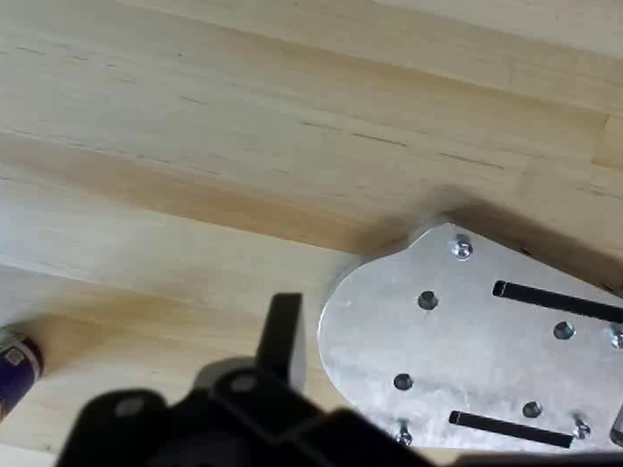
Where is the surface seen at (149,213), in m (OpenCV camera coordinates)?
(-0.115, -0.014, 0.471)

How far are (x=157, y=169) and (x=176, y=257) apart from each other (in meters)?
0.067

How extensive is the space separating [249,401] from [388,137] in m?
0.345

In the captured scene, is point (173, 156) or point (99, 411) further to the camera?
point (173, 156)

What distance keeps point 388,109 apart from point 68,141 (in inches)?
8.70

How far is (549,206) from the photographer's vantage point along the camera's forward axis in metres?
0.440

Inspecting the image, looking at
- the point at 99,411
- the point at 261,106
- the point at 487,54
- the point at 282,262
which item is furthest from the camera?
the point at 282,262

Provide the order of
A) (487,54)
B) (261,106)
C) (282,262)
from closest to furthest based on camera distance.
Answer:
(487,54) < (261,106) < (282,262)

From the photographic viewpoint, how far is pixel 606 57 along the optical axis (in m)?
0.403

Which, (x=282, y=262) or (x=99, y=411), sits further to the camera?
(x=282, y=262)

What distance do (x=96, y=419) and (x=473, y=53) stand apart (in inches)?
14.37

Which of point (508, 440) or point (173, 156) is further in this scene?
point (508, 440)

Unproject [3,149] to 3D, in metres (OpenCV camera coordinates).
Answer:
(-0.213, -0.058, 0.465)

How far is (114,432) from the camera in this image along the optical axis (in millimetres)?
102

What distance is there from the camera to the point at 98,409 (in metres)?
0.109

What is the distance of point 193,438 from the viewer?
104 mm

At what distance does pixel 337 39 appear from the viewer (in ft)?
1.365

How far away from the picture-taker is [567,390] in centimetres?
46.7

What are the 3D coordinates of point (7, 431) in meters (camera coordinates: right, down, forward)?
(-0.252, 0.165, 0.554)

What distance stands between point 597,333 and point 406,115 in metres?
0.207

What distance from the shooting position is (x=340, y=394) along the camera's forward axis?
508 mm

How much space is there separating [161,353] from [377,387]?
170mm

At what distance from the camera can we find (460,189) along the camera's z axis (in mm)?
442
